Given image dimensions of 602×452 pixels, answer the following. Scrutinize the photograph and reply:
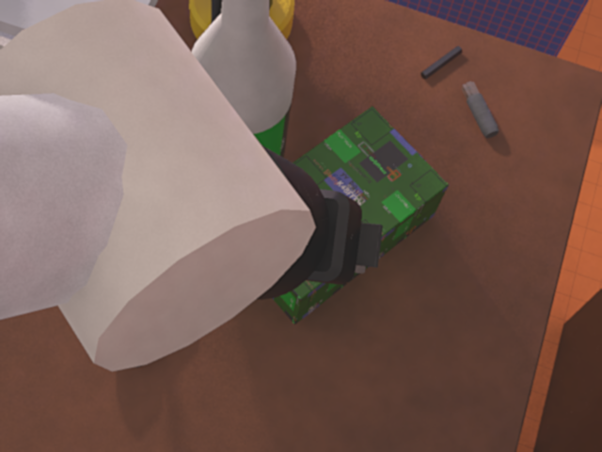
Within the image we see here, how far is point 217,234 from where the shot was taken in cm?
29.1

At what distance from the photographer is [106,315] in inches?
11.68

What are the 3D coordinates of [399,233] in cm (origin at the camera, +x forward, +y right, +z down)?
(80.7, 8.3, 0.6)

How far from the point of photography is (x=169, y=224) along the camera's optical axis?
0.956ft

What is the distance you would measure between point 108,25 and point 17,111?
0.177ft

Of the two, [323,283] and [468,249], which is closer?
[323,283]

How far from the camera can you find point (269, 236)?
32.1 cm

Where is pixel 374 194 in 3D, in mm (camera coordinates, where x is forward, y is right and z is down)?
(786, 61, -26)

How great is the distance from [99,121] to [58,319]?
51.7 cm

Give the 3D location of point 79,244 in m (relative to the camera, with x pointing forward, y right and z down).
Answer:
(0.286, -0.067, 0.006)

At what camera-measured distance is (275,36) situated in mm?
648

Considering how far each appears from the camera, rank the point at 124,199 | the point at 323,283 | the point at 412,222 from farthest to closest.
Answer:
1. the point at 412,222
2. the point at 323,283
3. the point at 124,199

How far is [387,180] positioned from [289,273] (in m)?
0.376

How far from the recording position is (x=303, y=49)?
916 mm

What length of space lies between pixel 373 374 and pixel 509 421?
11.7 cm

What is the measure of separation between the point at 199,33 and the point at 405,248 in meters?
0.278

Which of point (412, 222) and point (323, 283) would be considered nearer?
point (323, 283)

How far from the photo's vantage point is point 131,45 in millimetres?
321

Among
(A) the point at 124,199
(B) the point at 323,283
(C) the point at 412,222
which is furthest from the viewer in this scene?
(C) the point at 412,222

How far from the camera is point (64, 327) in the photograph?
78.5 cm

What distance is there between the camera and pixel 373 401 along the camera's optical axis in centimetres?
78.0

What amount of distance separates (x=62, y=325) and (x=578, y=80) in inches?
21.11
